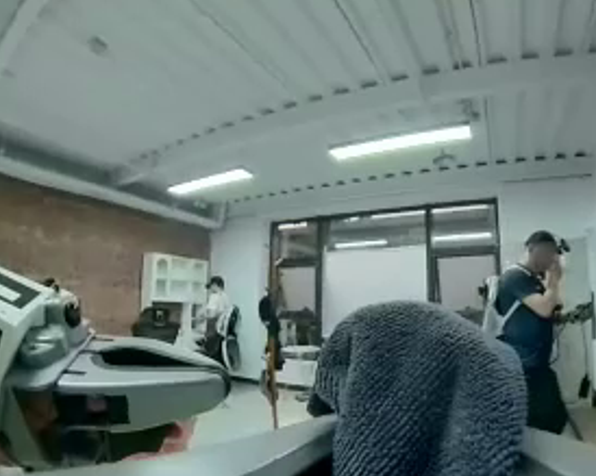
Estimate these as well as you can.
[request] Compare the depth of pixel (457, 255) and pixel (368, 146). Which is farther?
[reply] Pixel (457, 255).
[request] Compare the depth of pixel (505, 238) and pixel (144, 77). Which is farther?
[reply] Pixel (505, 238).
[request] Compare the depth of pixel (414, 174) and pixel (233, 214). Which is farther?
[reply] Pixel (233, 214).
